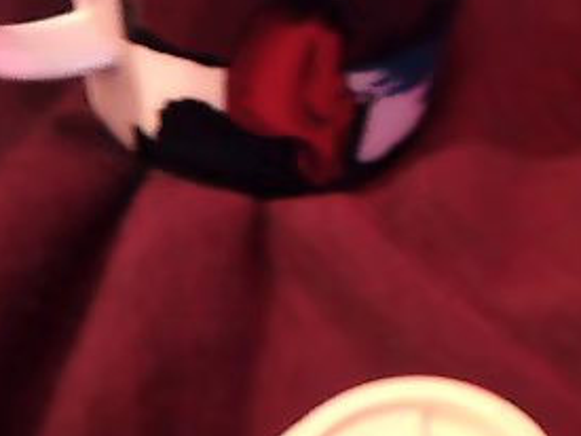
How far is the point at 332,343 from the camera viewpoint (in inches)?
6.10

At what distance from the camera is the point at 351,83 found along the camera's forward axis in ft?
0.556

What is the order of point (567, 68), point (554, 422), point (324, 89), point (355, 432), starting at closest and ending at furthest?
point (355, 432), point (554, 422), point (324, 89), point (567, 68)

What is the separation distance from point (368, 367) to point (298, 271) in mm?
25

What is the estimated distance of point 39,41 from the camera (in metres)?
0.168

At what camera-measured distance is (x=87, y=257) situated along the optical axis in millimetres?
160

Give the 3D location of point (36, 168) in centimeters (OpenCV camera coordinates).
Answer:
(-4.3, -0.8, 16.9)

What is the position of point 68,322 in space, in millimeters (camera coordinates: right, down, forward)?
(-34, 16, 150)

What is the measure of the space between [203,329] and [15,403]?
0.096ft

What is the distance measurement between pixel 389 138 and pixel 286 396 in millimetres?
62

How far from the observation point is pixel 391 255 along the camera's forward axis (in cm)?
16.8

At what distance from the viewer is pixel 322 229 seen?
0.174m

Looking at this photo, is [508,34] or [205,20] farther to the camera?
[508,34]

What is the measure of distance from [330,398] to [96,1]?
0.259ft

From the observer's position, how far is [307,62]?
16.3cm

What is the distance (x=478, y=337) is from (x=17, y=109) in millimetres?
101

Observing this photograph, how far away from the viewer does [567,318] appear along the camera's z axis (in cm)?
15.9

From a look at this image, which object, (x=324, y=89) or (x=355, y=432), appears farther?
(x=324, y=89)

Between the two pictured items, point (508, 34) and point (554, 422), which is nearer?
point (554, 422)

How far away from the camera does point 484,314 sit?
0.159 metres

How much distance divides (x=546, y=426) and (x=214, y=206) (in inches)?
2.73

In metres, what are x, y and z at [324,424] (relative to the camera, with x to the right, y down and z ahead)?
(0.003, 0.020, 0.090)

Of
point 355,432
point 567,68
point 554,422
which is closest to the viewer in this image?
point 355,432
